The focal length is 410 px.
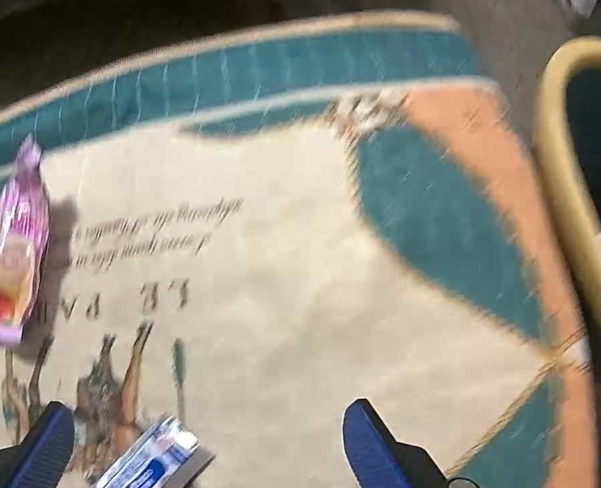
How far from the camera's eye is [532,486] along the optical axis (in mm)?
152

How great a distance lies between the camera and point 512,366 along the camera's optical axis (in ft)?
0.574

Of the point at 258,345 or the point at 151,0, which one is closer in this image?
the point at 258,345

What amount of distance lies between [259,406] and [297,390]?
0.019 m

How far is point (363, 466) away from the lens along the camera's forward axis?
97 millimetres

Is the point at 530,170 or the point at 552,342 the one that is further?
the point at 530,170

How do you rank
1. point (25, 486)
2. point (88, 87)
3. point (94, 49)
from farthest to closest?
point (94, 49)
point (88, 87)
point (25, 486)

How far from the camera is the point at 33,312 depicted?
19.5cm

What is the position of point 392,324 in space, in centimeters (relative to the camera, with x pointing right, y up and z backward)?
(4.4, -3.6, -18.6)

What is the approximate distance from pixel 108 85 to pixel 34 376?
0.195 m

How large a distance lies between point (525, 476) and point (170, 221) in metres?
0.224

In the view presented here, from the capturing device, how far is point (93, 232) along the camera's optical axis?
0.211 metres

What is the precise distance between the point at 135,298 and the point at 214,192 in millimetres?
69

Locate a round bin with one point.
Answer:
(555,186)

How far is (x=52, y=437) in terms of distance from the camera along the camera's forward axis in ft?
0.267

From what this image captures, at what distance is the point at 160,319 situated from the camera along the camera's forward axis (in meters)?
0.192

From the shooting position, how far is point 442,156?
21.6 centimetres

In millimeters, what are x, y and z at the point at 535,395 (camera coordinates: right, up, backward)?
(119, -66, -168)
